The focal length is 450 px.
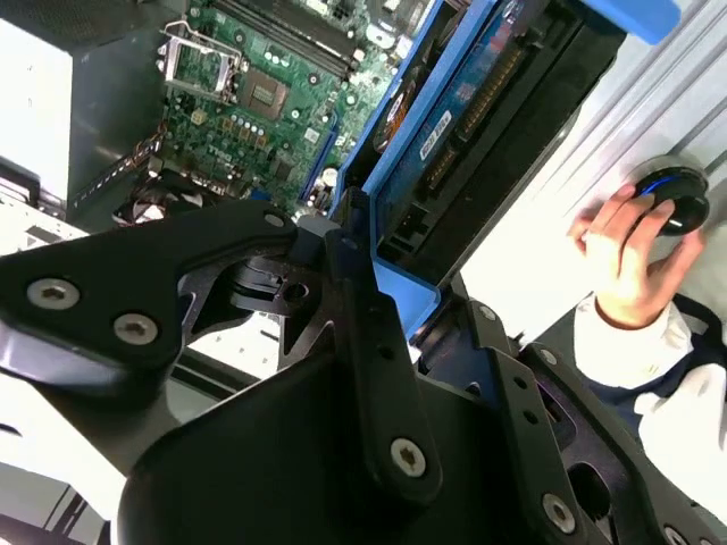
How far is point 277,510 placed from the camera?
57 mm

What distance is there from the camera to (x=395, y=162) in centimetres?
14.2

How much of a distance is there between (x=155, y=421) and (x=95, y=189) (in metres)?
0.42

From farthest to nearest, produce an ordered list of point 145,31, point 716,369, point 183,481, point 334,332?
1. point 716,369
2. point 145,31
3. point 334,332
4. point 183,481

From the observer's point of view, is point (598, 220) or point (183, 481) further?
point (598, 220)

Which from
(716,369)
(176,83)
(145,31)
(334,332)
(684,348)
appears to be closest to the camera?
(334,332)

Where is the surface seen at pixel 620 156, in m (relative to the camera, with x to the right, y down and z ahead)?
(0.250, -0.110, 0.430)

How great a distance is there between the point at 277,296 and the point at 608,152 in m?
0.43

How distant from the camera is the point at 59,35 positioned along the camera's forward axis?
305mm

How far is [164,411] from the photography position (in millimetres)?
69

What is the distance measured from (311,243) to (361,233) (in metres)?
0.02

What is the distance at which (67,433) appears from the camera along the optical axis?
0.06m

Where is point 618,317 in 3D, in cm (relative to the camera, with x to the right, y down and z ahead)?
(28.9, 5.3, 50.3)

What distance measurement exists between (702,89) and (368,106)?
290 millimetres

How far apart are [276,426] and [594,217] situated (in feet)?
1.59

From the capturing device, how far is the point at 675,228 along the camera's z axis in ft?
1.34

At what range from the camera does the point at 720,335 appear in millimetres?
661

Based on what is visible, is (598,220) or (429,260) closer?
(429,260)

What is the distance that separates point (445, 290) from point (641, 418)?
2.278ft

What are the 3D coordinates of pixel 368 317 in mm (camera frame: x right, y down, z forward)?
(1, 9, 89)

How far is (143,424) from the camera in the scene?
0.07 meters

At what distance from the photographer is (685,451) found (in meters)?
0.63

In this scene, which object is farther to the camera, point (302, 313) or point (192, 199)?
point (192, 199)
